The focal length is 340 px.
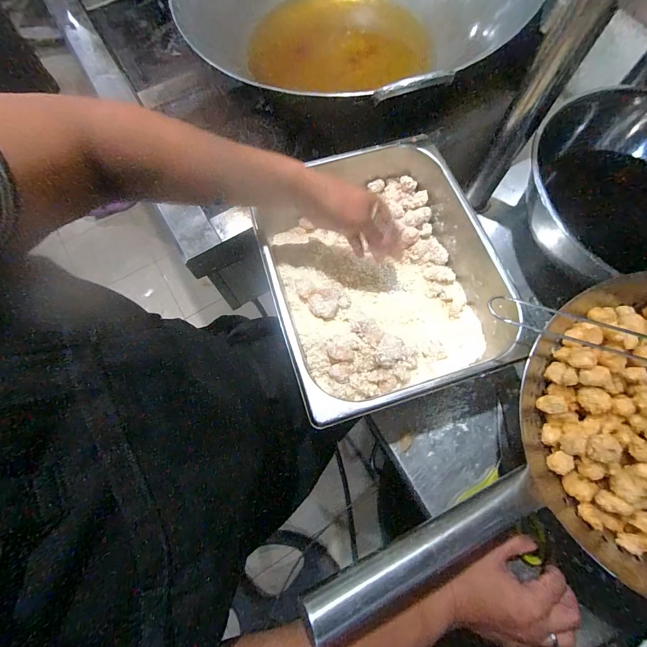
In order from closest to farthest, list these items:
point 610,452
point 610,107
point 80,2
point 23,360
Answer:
point 610,452 < point 23,360 < point 610,107 < point 80,2

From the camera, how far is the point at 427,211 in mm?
476

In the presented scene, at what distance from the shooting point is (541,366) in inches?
14.31

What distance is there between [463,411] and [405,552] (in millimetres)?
225

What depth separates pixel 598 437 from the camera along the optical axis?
0.309 meters

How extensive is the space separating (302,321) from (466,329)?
0.215m

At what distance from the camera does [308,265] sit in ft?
1.420

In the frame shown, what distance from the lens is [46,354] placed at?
35.2 centimetres

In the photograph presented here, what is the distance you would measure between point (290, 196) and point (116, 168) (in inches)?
6.27

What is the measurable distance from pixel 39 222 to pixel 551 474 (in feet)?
1.780

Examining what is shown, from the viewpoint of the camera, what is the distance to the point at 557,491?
1.071 ft

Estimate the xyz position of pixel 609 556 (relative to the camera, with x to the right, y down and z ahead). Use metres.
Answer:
(0.253, 0.206, 0.299)

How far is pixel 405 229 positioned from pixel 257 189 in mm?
222

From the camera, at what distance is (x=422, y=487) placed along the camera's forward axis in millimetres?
401

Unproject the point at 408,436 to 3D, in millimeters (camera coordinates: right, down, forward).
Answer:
(106, 141, 420)

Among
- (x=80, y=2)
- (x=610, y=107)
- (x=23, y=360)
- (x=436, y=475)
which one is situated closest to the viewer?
(x=23, y=360)

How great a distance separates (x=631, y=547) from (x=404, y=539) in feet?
0.753

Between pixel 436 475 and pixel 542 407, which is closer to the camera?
pixel 542 407

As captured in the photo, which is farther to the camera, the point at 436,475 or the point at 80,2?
the point at 80,2

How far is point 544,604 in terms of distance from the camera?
32.1 cm

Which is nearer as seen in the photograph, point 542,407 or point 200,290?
point 542,407

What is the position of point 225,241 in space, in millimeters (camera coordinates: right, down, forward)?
(-158, -132, 547)

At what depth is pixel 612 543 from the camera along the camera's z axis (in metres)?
0.310
